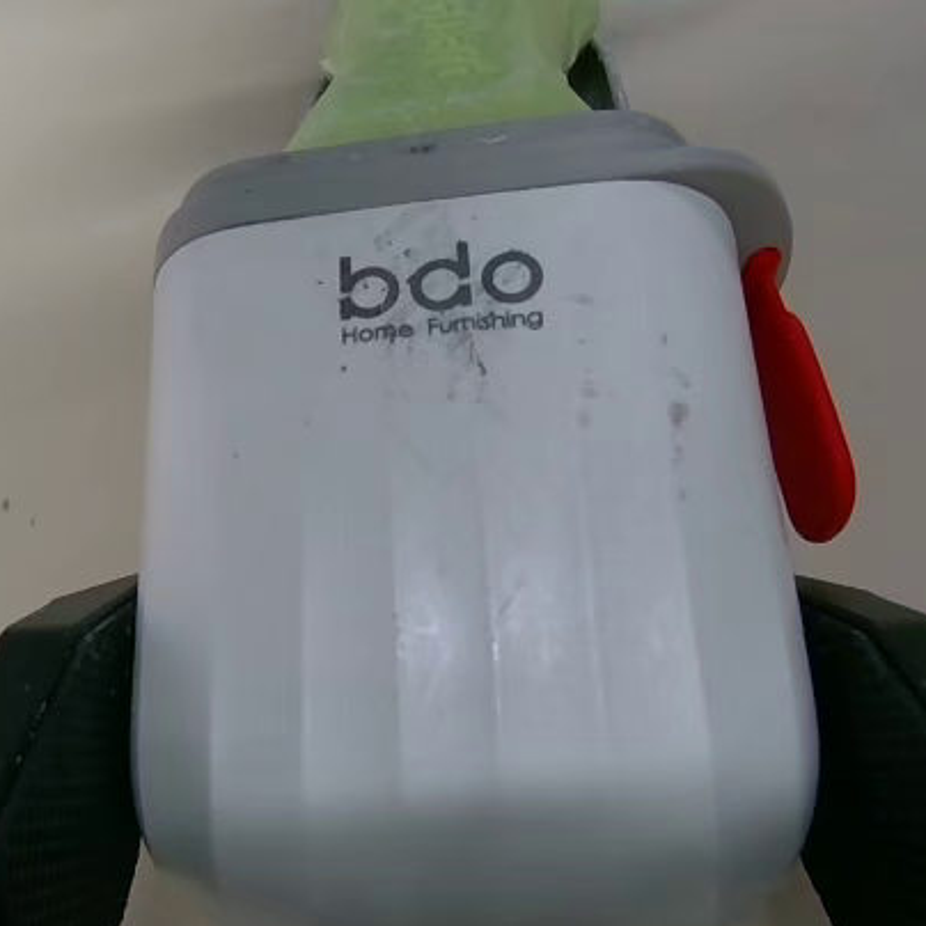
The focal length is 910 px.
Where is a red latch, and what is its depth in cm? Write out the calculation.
Position in the image: (810, 441)
Edges: (754, 255), (834, 535)
Size in the image = sqrt((834 - 754)^2 + (535 - 255)^2) = 291 px
True size: about 3.2 cm
Depth = focal length * true size / size in the image = 910 * 3.2 / 291 = 10.0 cm
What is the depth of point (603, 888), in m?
0.067
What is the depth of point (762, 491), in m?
0.079
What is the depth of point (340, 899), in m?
0.069
